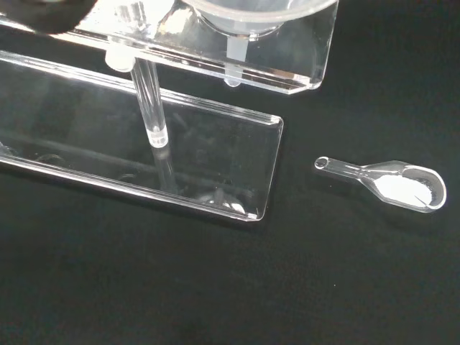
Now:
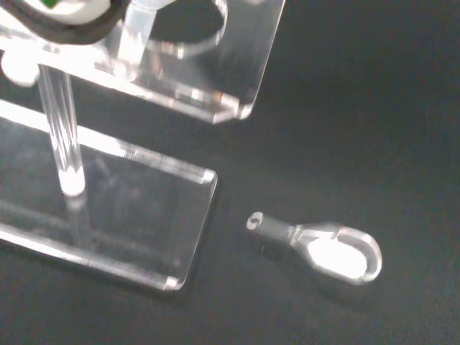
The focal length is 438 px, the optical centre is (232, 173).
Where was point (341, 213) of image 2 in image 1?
[406, 147]
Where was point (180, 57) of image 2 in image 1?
[252, 39]
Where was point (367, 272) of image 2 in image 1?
[433, 202]
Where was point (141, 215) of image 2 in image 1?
[219, 162]
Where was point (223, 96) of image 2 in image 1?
[295, 76]
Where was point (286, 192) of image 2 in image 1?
[351, 131]
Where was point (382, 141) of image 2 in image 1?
[449, 69]
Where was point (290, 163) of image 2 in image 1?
[355, 101]
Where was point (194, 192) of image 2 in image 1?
[263, 136]
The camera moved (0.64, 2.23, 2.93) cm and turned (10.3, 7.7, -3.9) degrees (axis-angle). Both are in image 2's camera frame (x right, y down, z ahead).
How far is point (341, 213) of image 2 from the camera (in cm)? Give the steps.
In image 1: (406, 147)
Lens distortion: small
Without the rotation = (406, 147) rotated by (-10.3, -7.7, 3.9) degrees = (341, 235)
Shift in y = 235 - 213 = 22 px
Pixels from centre = 235 - 173 = 62 px
Depth = (focal length * move down - pixels from centre * move ahead) / shift = (438 * 2.23 - 62 * 2.93) / 22 = (976.74 - 181.66) / 22 = 795.08 / 22 = 36.1 cm
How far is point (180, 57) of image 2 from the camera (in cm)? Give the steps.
In image 1: (252, 39)
Lens distortion: small
Without the rotation = (252, 39) rotated by (-10.3, -7.7, 3.9) degrees = (199, 121)
Shift in y = 121 - 57 = 64 px
Pixels from centre = 121 - 173 = -52 px
Depth = (focal length * move down - pixels from centre * move ahead) / shift = (438 * 2.23 - (-52) * 2.93) / 64 = (976.74 - (-152.36)) / 64 = 1129.1 / 64 = 17.6 cm
